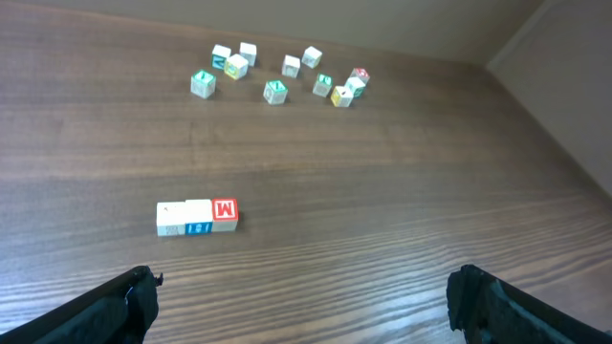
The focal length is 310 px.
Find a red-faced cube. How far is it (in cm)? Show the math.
Pixel: (224, 204)
Edge pixels: (225, 199), (225, 231)
Size in the image = 231 - 199 = 32 px
Physical size ≈ 4.1 cm
Distance = focal length × physical size / size in the image = 310 × 4.1 / 32 = 39.7 cm
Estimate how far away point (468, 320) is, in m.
0.088
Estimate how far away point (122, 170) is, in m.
0.398
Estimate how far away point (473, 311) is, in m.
0.086
